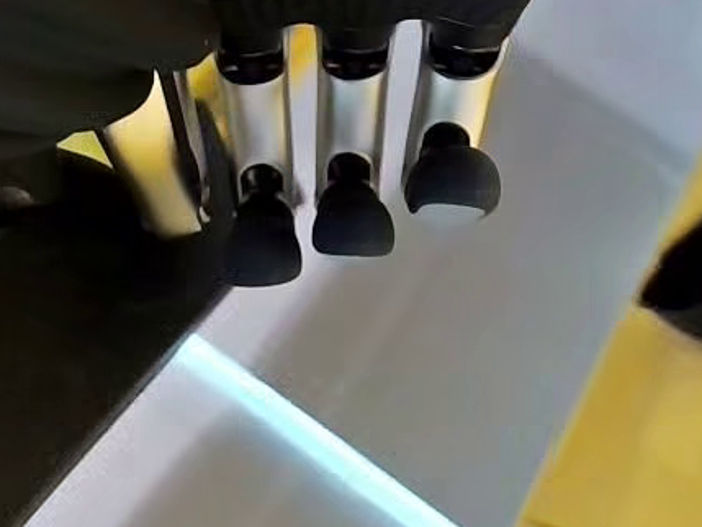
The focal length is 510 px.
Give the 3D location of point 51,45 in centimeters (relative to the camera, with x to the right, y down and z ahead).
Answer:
(-3.6, -2.6, 6.0)

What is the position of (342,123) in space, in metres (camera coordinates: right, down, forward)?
(-0.002, -0.035, 0.129)

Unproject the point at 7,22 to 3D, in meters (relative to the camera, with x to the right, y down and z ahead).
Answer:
(-0.038, -0.027, 0.055)

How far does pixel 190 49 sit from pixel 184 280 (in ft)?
0.258

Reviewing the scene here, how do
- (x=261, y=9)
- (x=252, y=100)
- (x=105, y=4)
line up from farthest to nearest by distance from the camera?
(x=252, y=100) > (x=261, y=9) > (x=105, y=4)

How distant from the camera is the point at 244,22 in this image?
0.084 meters

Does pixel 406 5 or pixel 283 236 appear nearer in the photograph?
pixel 406 5

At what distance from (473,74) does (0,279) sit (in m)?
0.124

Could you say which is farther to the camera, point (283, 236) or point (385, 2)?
point (283, 236)

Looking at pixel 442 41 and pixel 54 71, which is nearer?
pixel 54 71

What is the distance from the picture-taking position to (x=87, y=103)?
0.072 m

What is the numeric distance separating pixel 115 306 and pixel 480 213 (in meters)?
0.094

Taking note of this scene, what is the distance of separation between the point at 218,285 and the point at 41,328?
0.143 ft

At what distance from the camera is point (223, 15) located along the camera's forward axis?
0.251 ft

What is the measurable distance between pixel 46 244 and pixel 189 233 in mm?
37

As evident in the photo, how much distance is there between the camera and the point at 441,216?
0.126 m

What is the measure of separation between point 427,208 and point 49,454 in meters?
0.101

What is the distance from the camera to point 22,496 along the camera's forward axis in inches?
4.05

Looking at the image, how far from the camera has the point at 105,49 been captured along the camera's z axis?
0.064 metres

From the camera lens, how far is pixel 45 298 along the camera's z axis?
0.413 feet

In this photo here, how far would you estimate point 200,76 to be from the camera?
0.153 metres

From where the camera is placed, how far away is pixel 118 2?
59 millimetres

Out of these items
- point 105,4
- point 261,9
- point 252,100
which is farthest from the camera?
point 252,100
